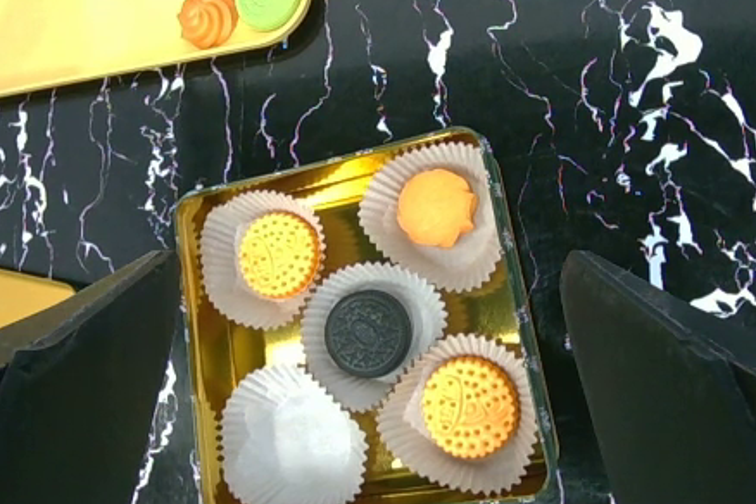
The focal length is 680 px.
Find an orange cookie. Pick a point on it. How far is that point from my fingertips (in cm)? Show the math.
Where the fingertips would meet: pixel (368, 270), depth ≈ 14.9 cm
Orange cookie: pixel (470, 399), depth ≈ 33.2 cm
Ahead = object depth - fingertip depth = 33.2 - 14.9 = 18.3 cm
Right of the fingertips ≈ 4.8 cm
Down from the fingertips ≈ 8.8 cm
Straight-line distance = √(ahead² + right² + down²) = √(18.3² + 4.8² + 8.8²) = 20.9 cm
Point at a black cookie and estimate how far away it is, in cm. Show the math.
Position in the image: (366, 330)
Edges: (368, 290), (368, 377)
Span in the image = 377 - 290 = 87 px
Real span ≈ 4.4 cm
Distance from the camera = focal length · real span / span in the image = 680 · 4.4 / 87 = 34.4 cm
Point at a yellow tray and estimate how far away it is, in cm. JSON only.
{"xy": [80, 11], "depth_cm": 47.7}
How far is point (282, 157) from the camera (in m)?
0.410
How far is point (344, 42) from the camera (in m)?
0.413
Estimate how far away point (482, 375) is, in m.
0.333
